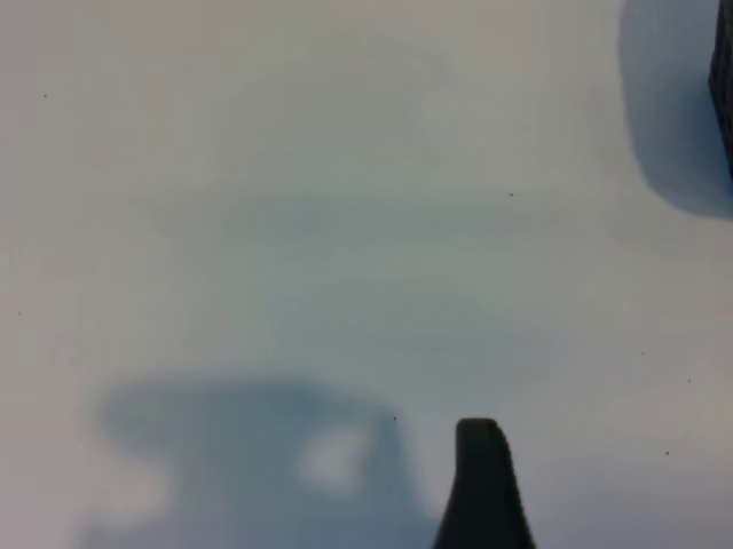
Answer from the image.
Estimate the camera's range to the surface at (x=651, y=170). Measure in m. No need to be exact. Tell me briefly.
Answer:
Approximately 0.37 m.
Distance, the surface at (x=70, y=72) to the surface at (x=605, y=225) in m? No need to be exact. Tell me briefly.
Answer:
0.36 m or so.
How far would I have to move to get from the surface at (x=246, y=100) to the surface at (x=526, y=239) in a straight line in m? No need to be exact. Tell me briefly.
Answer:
Around 0.20 m, point to point.
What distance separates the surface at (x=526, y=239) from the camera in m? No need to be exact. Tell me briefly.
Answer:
Roughly 0.34 m.
